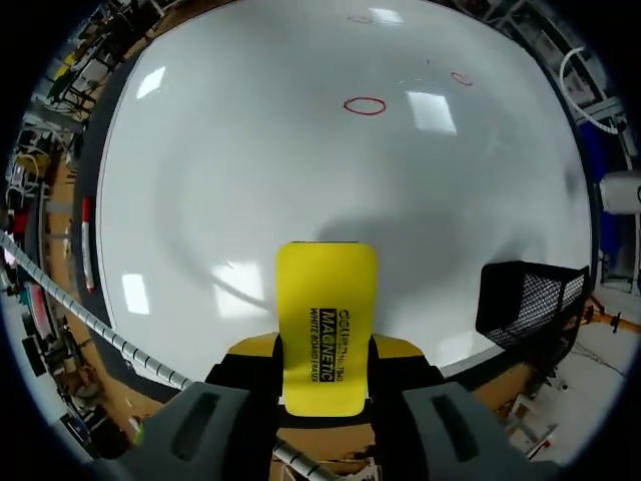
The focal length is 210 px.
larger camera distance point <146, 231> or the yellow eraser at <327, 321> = point <146, 231>
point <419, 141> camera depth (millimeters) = 155
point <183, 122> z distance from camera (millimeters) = 153
